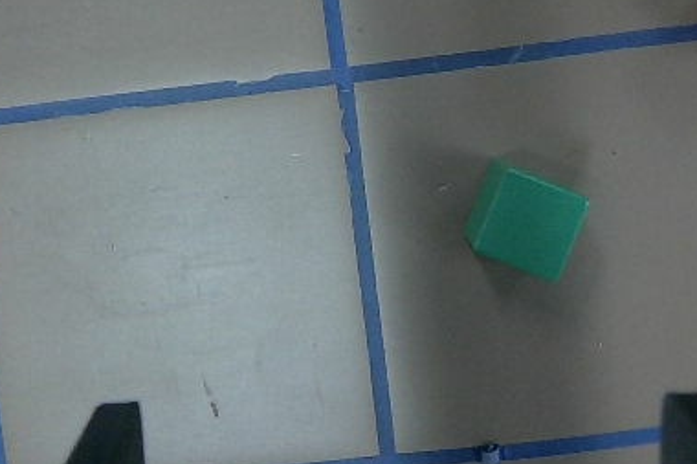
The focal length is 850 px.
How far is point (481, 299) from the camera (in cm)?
51.1
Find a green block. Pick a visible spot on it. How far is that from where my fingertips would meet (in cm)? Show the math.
Where the fingertips would meet: at (395, 416), depth ≈ 16.0 cm
Green block: at (527, 222), depth ≈ 45.5 cm
Ahead = object depth − fingertip depth = 45.5 − 16.0 = 29.5 cm
Right of the fingertips ≈ 9.3 cm
Down from the fingertips ≈ 0.2 cm
Total distance = √(ahead² + right² + down²) = √(29.5² + 9.3² + 0.2²) = 30.9 cm
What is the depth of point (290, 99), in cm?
50.7
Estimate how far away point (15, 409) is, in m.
0.525
